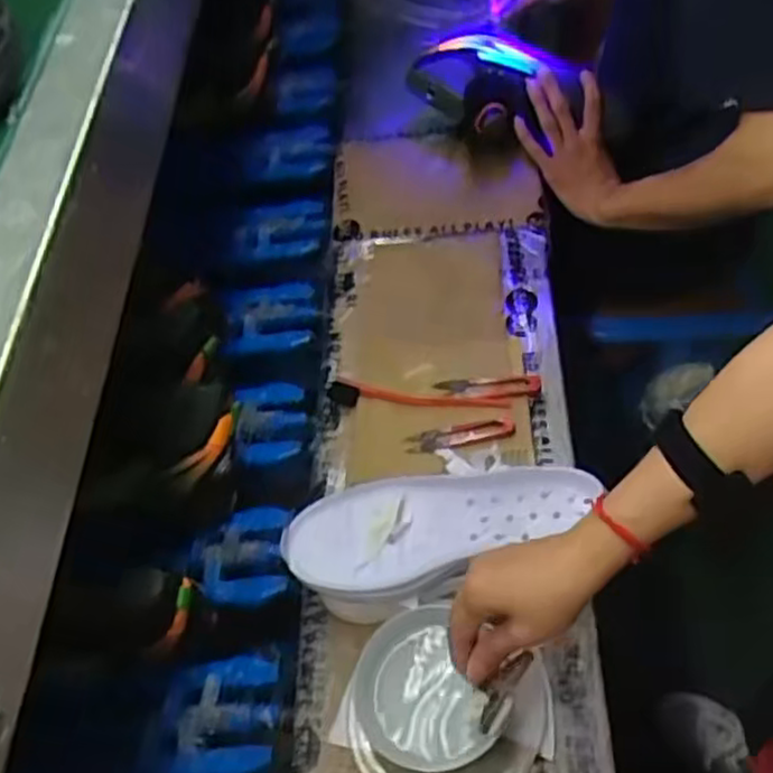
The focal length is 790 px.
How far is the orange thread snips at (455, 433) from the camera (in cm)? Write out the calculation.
Endpoints: (408, 444), (515, 425)
Physical size ≈ 9.8 cm
Apparent size = √((515 − 408)² + (444 − 425)²) = 109 px
Distance from the camera = focal length × physical size / apparent size = 790 × 9.8 / 109 = 71.0 cm
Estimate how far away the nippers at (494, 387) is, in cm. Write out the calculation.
Endpoints: (435, 389), (541, 382)
Physical size ≈ 10.1 cm
Apparent size = √((541 − 435)² + (389 − 382)²) = 106 px
Distance from the camera = focal length × physical size / apparent size = 790 × 10.1 / 106 = 75.3 cm
